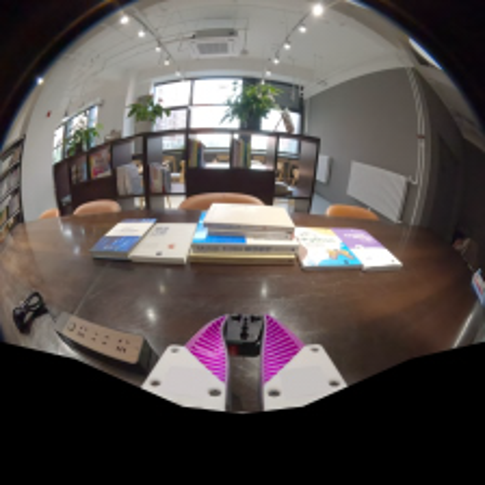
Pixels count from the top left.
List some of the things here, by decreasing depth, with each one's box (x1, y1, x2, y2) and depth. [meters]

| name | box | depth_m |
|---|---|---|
| white radiator | [316, 156, 331, 184] | 4.313 |
| white radiator | [346, 162, 407, 223] | 2.275 |
| book | [89, 147, 110, 180] | 1.459 |
| green potted plant | [128, 95, 171, 123] | 1.397 |
| green potted plant | [221, 82, 281, 128] | 1.349 |
| orange chair | [325, 204, 379, 221] | 0.938 |
| orange chair | [180, 193, 264, 210] | 0.880 |
| orange chair | [74, 199, 121, 217] | 0.834 |
| book | [294, 227, 362, 271] | 0.551 |
| book | [204, 204, 294, 234] | 0.526 |
| book | [128, 223, 197, 264] | 0.509 |
| book | [91, 219, 156, 260] | 0.506 |
| book | [333, 227, 403, 271] | 0.504 |
| book | [188, 251, 294, 264] | 0.466 |
| book | [193, 212, 299, 253] | 0.464 |

